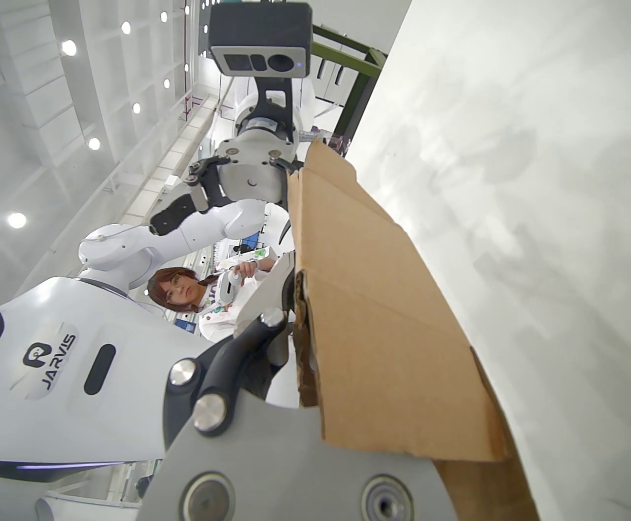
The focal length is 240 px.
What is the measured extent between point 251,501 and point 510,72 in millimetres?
339

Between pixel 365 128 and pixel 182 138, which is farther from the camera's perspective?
pixel 182 138

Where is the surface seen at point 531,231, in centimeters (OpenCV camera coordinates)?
(17.8, -1.3, 17.7)

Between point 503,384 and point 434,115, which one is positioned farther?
point 434,115

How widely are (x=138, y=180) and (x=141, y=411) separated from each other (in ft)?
19.683

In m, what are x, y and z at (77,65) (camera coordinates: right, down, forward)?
(-3.762, -2.941, 3.357)

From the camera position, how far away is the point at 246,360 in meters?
0.068

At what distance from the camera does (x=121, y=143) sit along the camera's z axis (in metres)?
4.472

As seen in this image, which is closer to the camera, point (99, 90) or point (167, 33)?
point (99, 90)

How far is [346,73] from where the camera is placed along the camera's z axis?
1.358 metres

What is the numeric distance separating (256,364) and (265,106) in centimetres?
24.0

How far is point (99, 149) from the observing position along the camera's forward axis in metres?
4.058

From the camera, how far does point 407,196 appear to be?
0.345 metres

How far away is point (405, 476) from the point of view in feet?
0.154

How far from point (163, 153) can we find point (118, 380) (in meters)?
6.567

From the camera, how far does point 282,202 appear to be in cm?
22.3

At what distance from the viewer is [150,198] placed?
16.064ft

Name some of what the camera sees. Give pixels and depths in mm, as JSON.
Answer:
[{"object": "carton", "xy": [374, 336], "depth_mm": 71}]
